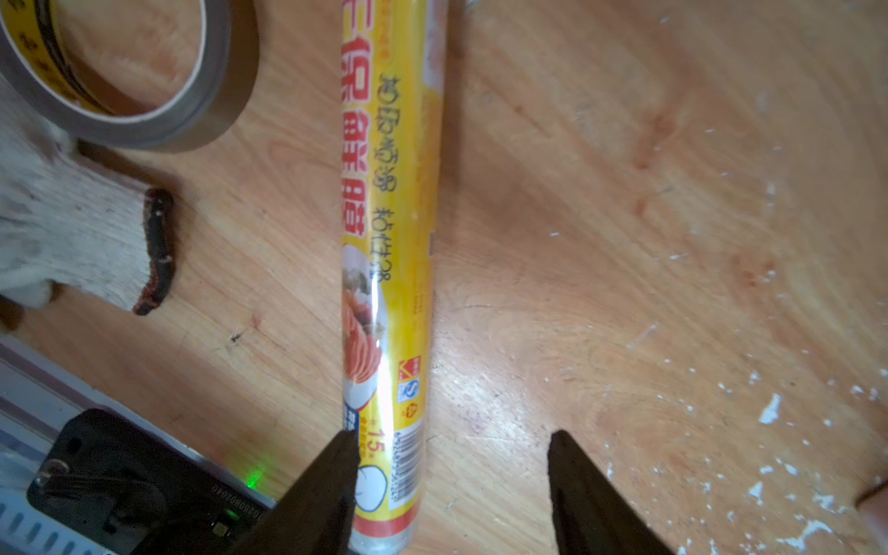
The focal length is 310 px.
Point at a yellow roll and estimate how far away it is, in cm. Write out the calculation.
Position in the image: (389, 240)
Edge pixels: (341, 276), (431, 278)
Apparent size = √((431 - 341)² + (278 - 276)²) = 90 px
Physical size ≈ 3.7 cm
Depth = focal length · physical size / apparent size = 310 · 3.7 / 90 = 12.7 cm
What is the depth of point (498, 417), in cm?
18.1
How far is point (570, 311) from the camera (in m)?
0.169
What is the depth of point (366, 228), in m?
0.121
